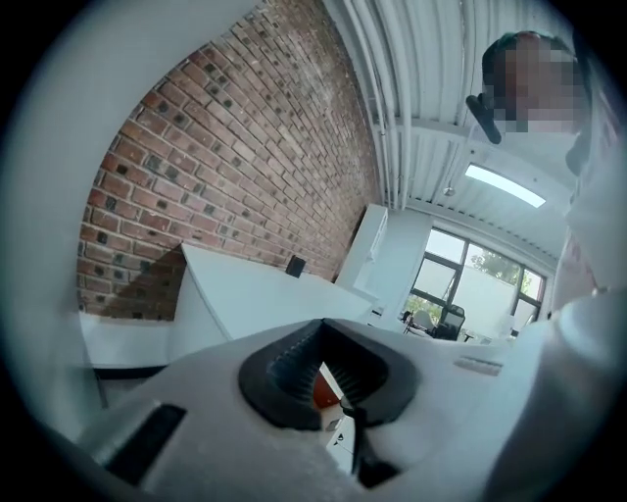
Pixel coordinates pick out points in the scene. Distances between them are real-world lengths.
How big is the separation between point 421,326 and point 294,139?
3210 mm

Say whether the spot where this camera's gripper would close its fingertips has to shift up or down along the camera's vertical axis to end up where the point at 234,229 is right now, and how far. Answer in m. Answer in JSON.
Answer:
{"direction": "up", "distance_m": 0.144}

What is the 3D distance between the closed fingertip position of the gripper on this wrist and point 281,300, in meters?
0.429

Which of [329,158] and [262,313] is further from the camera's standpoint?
[329,158]

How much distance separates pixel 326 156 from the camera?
1.014m

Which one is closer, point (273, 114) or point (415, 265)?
point (273, 114)

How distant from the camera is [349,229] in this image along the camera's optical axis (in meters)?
1.876

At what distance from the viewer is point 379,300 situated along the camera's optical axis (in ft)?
5.676

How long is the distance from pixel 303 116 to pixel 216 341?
3.612ft

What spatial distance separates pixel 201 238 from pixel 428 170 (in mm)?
2975

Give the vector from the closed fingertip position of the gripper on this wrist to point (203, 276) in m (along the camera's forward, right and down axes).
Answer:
(0.240, -0.329, 0.027)

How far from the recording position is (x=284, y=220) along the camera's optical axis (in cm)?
91.8

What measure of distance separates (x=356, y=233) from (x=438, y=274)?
2.219 m

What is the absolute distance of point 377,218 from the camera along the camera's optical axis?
6.276 ft

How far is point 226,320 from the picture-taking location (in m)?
0.246

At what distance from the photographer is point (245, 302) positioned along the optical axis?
1.169 ft

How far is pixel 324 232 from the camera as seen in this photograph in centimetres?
139.9

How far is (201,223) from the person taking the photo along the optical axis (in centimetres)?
52.0

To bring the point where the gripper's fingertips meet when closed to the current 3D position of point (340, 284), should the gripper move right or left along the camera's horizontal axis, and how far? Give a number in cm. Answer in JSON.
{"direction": "right", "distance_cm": 29.0}

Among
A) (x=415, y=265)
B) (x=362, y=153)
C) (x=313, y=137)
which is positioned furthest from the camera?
(x=415, y=265)

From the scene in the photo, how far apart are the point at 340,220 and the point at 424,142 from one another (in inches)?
66.65

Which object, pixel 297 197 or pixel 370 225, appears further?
pixel 370 225

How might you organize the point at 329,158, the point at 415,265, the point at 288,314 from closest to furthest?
the point at 288,314
the point at 329,158
the point at 415,265

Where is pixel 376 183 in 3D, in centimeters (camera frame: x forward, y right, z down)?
(222.3, 96.6, -106.2)

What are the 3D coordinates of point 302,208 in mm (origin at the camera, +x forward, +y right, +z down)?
(1015, -110, -282)

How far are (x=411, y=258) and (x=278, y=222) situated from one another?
111.15 inches

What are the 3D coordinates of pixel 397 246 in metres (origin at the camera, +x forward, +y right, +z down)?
(2.834, 1.638, -0.035)
